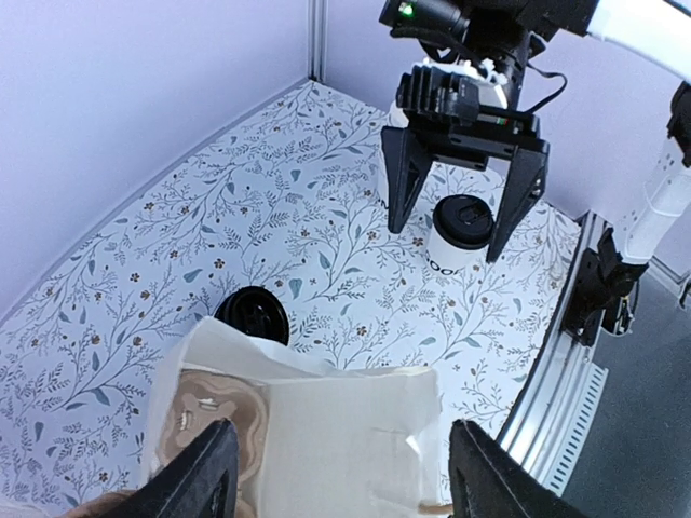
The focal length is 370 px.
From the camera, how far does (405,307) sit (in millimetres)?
522

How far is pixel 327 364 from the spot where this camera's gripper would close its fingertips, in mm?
380

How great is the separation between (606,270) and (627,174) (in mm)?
268

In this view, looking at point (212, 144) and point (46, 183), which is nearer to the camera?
point (46, 183)

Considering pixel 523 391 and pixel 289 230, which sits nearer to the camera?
pixel 523 391

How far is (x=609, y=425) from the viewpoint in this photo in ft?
1.391

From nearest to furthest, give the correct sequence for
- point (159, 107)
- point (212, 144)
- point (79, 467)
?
point (79, 467) < point (159, 107) < point (212, 144)

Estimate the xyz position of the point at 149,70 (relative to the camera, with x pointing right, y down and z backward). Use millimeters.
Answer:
(-322, -306, -505)

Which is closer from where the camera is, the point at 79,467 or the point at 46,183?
the point at 79,467

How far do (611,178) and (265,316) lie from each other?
2.262 ft

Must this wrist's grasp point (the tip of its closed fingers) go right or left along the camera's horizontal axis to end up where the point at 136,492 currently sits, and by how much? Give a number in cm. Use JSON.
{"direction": "left", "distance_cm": 4.1}

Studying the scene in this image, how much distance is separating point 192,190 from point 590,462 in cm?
79.0

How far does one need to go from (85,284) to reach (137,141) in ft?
0.865

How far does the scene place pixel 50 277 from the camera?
499 millimetres

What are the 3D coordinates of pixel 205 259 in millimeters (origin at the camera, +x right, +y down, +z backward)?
(-211, 9, -543)

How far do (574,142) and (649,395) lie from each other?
490mm

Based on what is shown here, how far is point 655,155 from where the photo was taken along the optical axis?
497 mm

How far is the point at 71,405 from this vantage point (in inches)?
15.63

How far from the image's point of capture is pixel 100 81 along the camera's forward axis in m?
0.440

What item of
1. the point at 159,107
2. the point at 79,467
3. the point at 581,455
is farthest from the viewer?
the point at 159,107

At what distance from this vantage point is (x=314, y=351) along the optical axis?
1.570 ft

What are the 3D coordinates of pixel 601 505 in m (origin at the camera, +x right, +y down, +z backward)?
(0.379, 0.368, -0.356)

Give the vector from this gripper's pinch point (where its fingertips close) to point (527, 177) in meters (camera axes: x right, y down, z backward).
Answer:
(0.118, -0.101, -0.119)

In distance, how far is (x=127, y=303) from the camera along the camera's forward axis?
49.1 cm

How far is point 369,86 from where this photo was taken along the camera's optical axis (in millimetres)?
818

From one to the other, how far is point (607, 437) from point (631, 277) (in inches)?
9.72

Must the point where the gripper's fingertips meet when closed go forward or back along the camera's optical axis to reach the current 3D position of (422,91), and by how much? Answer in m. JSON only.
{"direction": "forward", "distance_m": 0.078}
